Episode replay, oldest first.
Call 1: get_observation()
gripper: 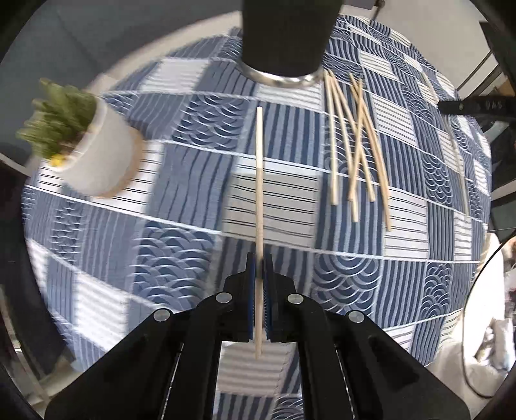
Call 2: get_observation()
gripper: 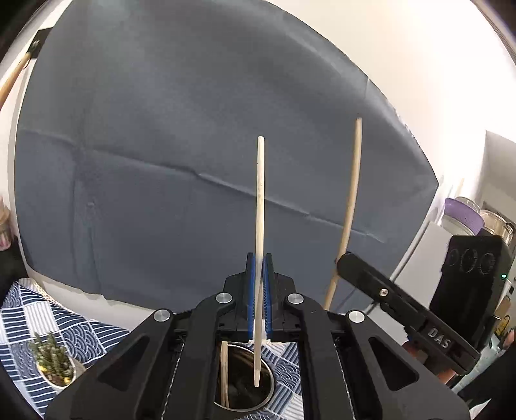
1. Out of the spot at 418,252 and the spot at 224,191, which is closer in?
Should be the spot at 224,191.
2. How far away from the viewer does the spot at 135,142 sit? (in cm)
Looks like 21 centimeters.
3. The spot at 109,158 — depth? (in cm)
Around 21 centimeters.
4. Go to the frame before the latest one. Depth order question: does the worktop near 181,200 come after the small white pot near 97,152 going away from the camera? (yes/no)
yes
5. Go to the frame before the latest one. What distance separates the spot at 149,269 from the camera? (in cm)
Somewhere near 14 centimeters.
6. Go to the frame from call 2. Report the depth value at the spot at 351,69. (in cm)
The spot at 351,69 sits about 25 centimeters away.
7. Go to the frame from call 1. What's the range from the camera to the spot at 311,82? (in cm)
About 19 centimeters from the camera.
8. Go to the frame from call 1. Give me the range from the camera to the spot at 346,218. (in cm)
The spot at 346,218 sits about 16 centimeters away.
